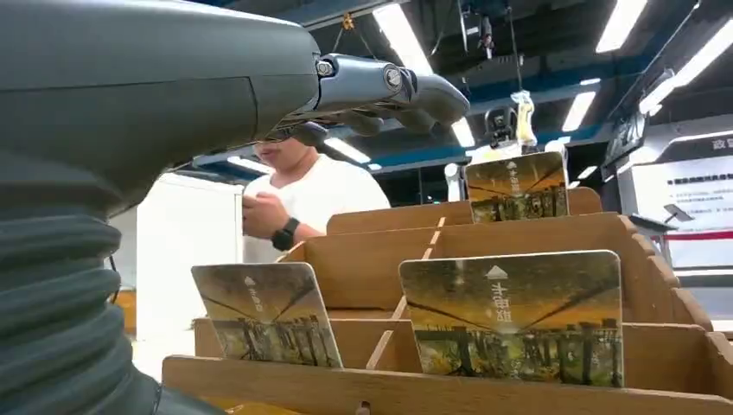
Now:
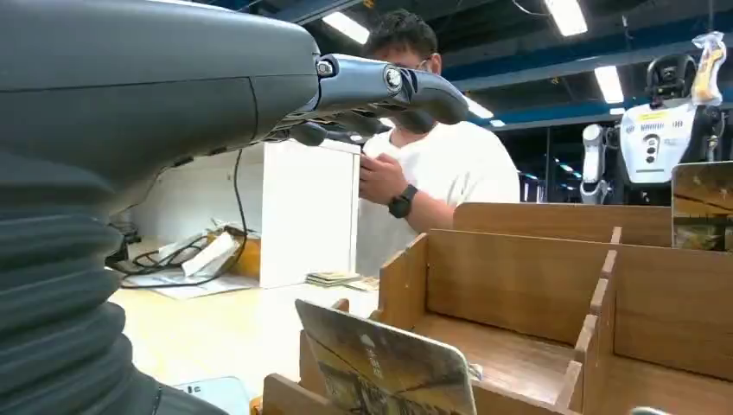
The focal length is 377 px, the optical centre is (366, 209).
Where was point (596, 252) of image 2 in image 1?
[428, 234]
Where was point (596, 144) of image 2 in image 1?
[456, 179]
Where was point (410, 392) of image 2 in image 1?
[283, 314]
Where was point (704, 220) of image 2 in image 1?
[487, 202]
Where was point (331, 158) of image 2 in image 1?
[214, 199]
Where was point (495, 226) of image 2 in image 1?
[359, 230]
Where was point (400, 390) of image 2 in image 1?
[276, 316]
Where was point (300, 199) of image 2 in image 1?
[180, 241]
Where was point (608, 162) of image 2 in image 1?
[467, 194]
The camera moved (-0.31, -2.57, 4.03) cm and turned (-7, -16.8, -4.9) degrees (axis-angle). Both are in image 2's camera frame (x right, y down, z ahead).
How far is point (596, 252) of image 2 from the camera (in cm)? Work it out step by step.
Same point in image 1: (428, 234)
Lens distortion: small
Without the rotation = (428, 234) rotated by (7, 16.8, 4.9) degrees = (550, 199)
Shift in y = 199 − 252 = -53 px
Pixels from centre = 199 − 209 = -10 px
Depth = (focal length × move down − pixels from centre × move ahead) / shift = (377 × (-2.57) − (-10) × 4.03) / (-53) = (-968.89 − (-40.3)) / (-53) = -928.59 / (-53) = 17.5 cm
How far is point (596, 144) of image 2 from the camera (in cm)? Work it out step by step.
Same point in image 1: (456, 179)
Lens distortion: small
Without the rotation = (456, 179) rotated by (7, 16.8, 4.9) degrees = (593, 139)
Shift in y = 139 − 144 = -5 px, too small to triangulate
Estimated depth ≈ 179.4 cm
